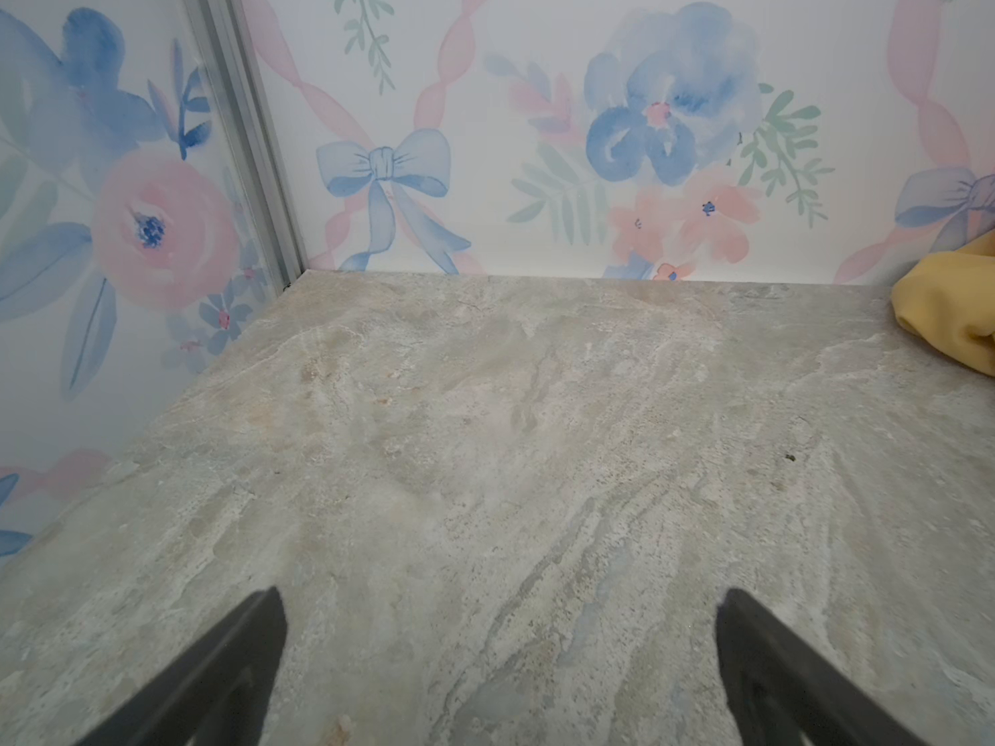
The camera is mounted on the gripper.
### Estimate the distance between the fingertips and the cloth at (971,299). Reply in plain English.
419 mm in a straight line.

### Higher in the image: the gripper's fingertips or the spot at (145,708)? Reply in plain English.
In the image, the gripper's fingertips appear higher than the spot at (145,708).

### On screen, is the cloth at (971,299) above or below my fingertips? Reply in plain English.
In the image, the cloth at (971,299) is above the fingertips.

